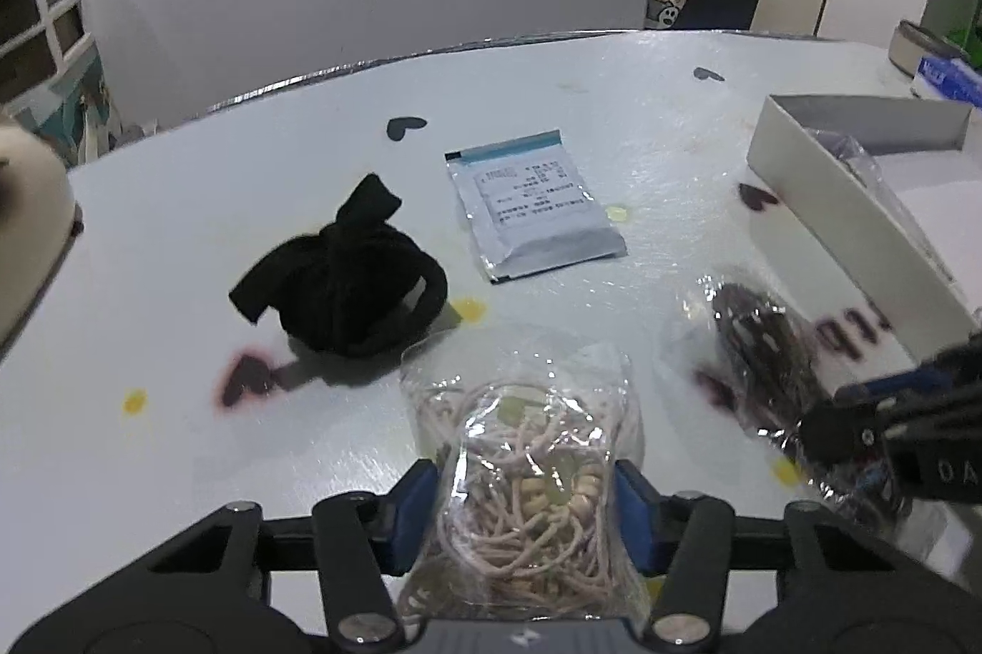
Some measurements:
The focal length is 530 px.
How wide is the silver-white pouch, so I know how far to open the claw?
6.5 centimeters
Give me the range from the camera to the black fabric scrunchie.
19.3 centimeters
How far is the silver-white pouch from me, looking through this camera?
25.6 centimeters
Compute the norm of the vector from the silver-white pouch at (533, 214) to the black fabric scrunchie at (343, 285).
10.5 centimeters
